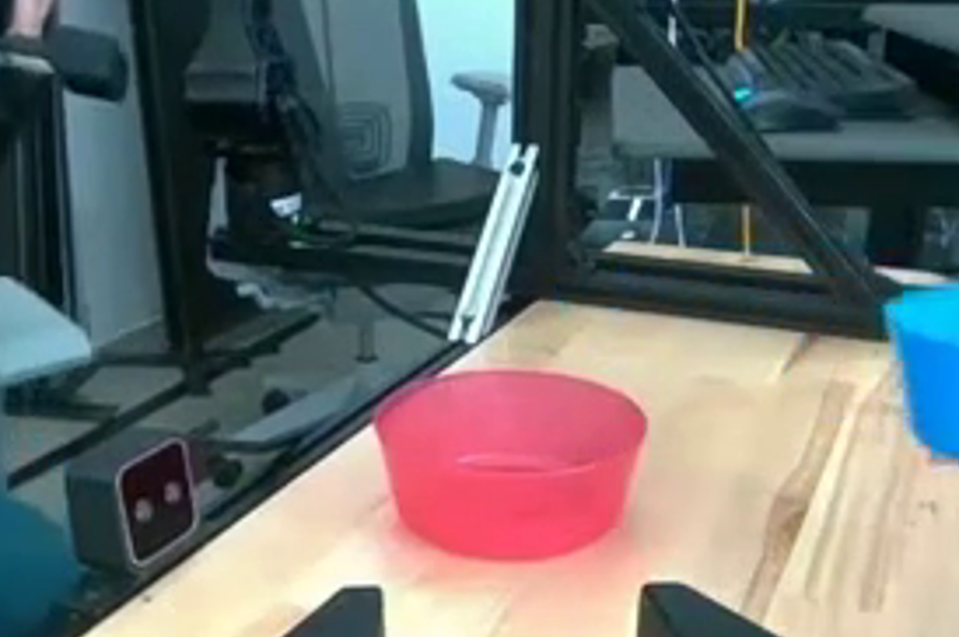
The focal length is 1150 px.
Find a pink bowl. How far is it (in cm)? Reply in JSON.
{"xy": [512, 442], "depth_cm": 55.0}
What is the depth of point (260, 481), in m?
0.54
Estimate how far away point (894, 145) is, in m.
1.06
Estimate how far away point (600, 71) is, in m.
0.78
